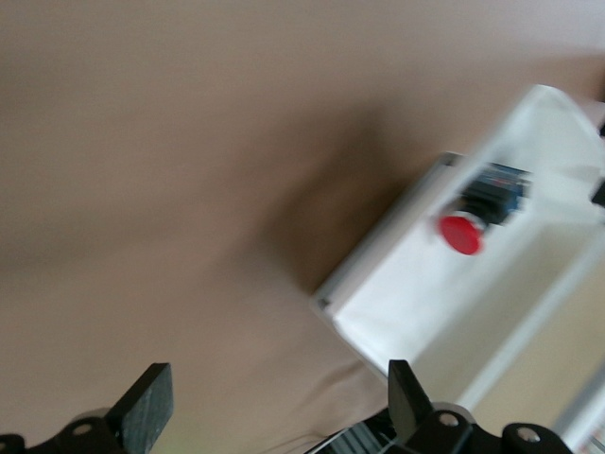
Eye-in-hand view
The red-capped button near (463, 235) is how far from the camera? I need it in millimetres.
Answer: 290 millimetres
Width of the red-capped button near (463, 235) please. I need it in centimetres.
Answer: 3.8 centimetres
